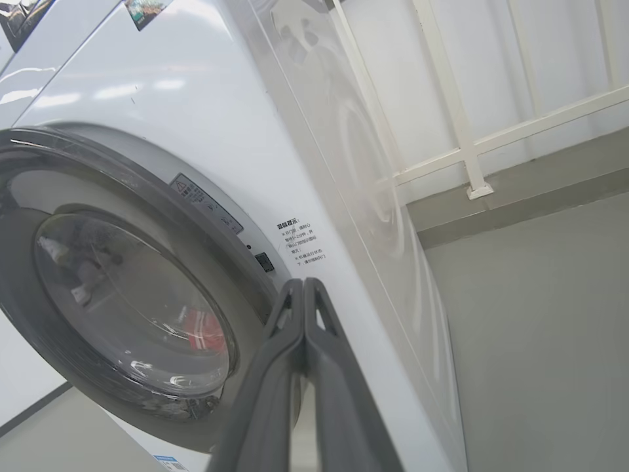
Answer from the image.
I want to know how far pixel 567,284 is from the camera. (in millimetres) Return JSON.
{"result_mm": 668}

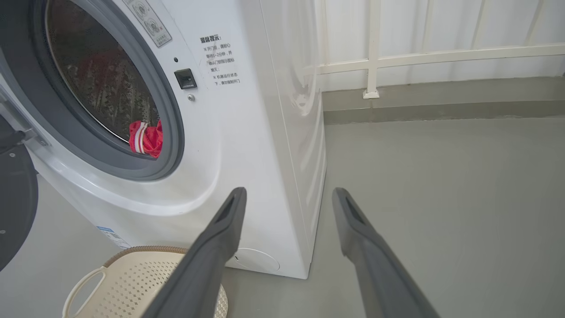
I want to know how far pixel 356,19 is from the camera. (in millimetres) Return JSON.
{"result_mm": 797}

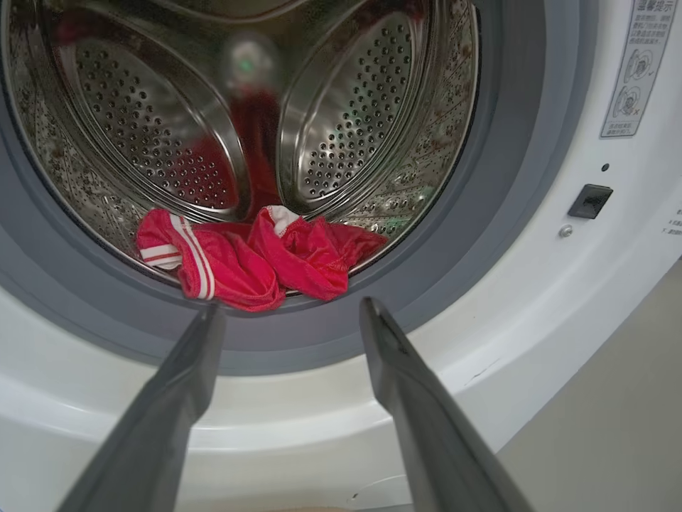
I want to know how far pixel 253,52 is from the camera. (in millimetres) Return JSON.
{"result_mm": 401}

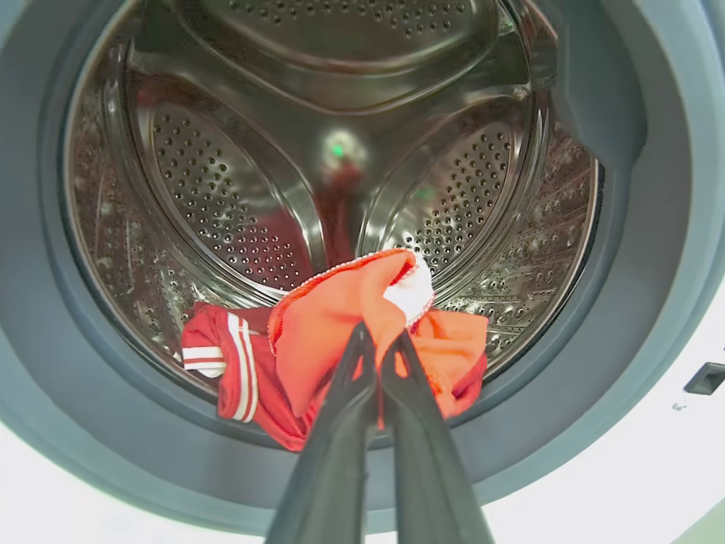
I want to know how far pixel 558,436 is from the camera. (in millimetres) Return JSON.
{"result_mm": 203}

